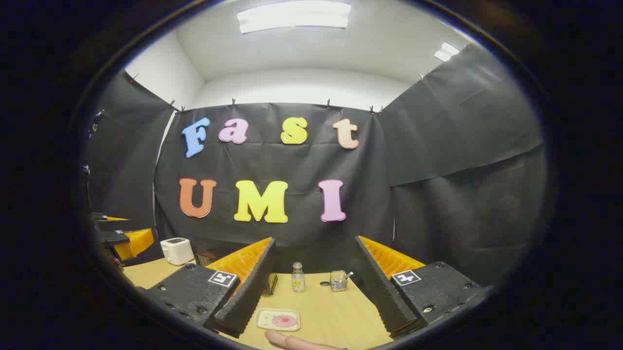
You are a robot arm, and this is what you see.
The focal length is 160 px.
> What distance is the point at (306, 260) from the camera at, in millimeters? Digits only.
893
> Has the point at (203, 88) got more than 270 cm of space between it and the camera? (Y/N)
N
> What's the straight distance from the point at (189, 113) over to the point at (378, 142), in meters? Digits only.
1.710
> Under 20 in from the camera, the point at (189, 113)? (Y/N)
N
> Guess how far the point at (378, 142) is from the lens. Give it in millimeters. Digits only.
1132
